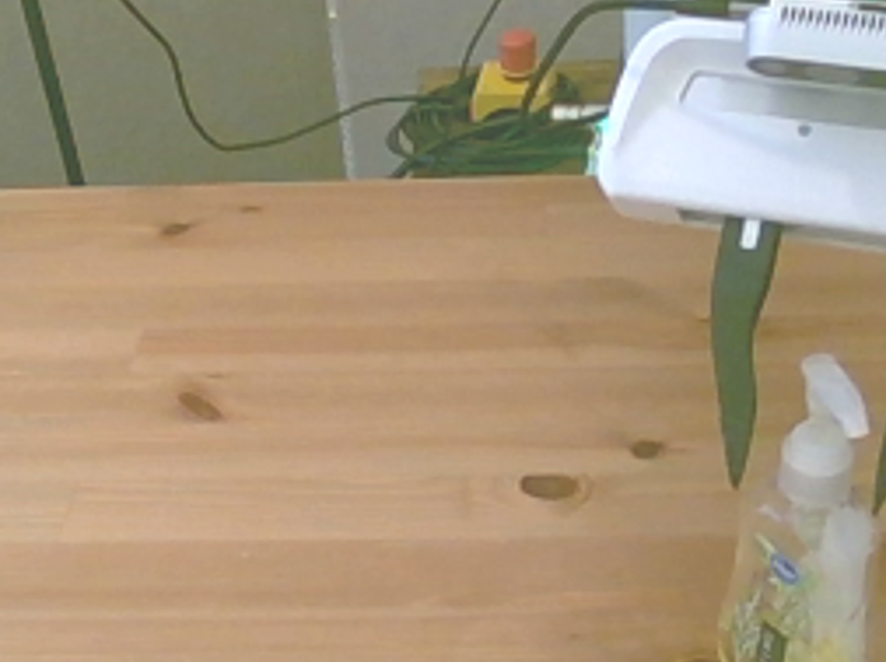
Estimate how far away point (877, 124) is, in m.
0.51
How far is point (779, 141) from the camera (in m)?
0.52
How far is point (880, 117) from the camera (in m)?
0.51
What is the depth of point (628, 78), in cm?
53.7
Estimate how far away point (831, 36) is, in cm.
51.5
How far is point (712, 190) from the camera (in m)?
0.52
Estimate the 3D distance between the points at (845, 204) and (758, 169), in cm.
3.5
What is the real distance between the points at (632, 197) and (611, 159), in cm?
1.8
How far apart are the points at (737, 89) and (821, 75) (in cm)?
3.2
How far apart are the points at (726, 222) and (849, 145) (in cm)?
5.3
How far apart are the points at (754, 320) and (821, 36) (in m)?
0.11
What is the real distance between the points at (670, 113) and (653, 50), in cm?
2.6
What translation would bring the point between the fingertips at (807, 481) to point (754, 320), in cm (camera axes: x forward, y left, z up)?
0.8, 1.8, 5.9
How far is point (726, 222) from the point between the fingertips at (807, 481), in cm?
10.1
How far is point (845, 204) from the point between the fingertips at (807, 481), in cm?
10.3
